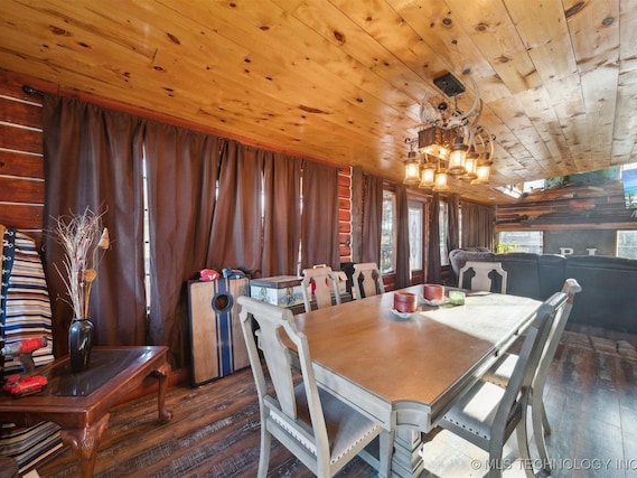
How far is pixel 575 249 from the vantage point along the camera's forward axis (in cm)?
669

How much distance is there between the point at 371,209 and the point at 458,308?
7.42ft

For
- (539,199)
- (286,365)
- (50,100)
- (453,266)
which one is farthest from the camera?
(539,199)

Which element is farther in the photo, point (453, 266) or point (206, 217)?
point (453, 266)

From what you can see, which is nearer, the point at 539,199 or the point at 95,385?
the point at 95,385

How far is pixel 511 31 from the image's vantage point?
1.28 m

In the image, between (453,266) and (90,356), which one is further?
(453,266)

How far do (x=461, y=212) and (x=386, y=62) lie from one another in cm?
604

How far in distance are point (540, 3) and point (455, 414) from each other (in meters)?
1.86

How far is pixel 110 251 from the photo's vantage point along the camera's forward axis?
1927mm

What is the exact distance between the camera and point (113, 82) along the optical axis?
1676mm

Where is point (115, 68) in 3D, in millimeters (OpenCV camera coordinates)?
(-1204, -1011, 1541)

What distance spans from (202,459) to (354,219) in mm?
2969

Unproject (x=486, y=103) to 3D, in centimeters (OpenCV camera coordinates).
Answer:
(126, -102, 196)

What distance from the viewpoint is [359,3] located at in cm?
111

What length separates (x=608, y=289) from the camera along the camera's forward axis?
338 centimetres

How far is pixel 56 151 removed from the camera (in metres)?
1.72

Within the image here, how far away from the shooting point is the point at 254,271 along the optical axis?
8.86ft

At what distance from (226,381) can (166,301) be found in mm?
875

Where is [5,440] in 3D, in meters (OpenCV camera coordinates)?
(-1.62, 1.04, 1.34)

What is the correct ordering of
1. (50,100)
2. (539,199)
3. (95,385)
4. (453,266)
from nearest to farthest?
(95,385) < (50,100) < (453,266) < (539,199)

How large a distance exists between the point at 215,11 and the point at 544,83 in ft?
6.60

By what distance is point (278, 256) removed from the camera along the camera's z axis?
115 inches
